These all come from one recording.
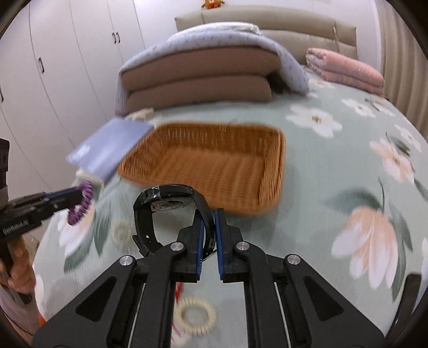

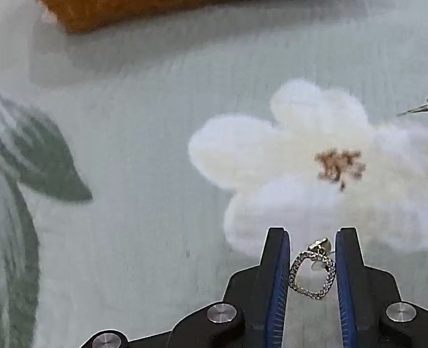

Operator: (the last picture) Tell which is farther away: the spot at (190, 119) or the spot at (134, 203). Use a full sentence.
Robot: Ranking the spot at (190, 119) and the spot at (134, 203) by depth, the farther comes out as the spot at (190, 119).
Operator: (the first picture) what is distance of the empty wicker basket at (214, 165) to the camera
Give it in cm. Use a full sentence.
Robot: The z-distance from the camera to the empty wicker basket at (214, 165) is 33 cm.
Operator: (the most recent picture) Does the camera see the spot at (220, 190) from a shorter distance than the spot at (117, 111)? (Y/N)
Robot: Y
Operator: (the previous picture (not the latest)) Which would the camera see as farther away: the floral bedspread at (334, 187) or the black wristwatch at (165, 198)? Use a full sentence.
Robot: Looking at the floral bedspread at (334, 187) and the black wristwatch at (165, 198), the one further back is the floral bedspread.
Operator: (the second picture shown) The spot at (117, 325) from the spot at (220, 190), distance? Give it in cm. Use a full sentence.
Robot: The spot at (117, 325) and the spot at (220, 190) are 8 cm apart.
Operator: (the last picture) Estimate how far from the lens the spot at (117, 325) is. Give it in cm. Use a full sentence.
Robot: The distance between the camera and the spot at (117, 325) comes out to 15 cm.
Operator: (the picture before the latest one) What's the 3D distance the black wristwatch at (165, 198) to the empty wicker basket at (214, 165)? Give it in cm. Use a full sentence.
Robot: The straight-line distance between the black wristwatch at (165, 198) and the empty wicker basket at (214, 165) is 22 cm.
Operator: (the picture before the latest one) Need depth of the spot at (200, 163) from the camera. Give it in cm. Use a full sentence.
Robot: From where the picture was taken, the spot at (200, 163) is about 34 cm away.
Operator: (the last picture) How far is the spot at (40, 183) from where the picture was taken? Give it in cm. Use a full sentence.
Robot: The camera sees the spot at (40, 183) at a depth of 20 cm.
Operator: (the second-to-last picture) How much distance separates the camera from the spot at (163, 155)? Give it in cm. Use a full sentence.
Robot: The spot at (163, 155) sits 38 cm from the camera.
